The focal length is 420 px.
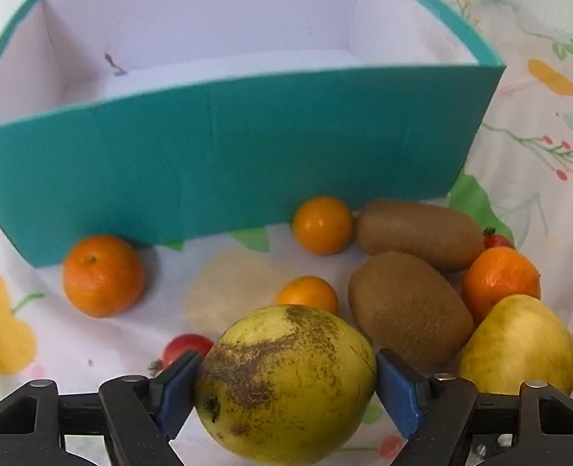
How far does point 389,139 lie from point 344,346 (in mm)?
129

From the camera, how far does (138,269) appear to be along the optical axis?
0.697ft

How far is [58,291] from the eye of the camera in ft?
0.72

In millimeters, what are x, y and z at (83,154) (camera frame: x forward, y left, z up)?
(169, 90, 36)

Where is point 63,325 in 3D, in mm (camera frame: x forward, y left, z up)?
(207, 125, -51)

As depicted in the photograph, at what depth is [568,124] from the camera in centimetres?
35.8

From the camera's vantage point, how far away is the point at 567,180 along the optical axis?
1.002ft

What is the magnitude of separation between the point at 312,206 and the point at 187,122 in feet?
0.28

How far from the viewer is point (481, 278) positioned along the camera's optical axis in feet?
0.65

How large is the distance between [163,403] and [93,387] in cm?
12.2

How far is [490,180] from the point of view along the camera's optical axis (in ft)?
0.96

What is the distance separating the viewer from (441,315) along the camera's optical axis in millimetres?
185

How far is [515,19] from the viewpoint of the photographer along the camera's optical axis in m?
0.51

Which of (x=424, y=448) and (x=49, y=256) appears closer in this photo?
(x=424, y=448)

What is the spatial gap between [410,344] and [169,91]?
0.15m

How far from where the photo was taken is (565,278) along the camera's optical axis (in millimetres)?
244

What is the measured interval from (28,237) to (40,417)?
16.4cm

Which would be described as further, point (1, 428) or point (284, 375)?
point (284, 375)

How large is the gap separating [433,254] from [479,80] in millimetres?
97

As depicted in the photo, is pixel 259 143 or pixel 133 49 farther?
pixel 133 49

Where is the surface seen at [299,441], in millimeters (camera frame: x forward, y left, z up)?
(110, -4, -60)

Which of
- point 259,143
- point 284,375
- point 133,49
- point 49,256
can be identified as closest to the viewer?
point 284,375

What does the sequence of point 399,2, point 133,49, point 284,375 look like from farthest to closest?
point 133,49 > point 399,2 > point 284,375
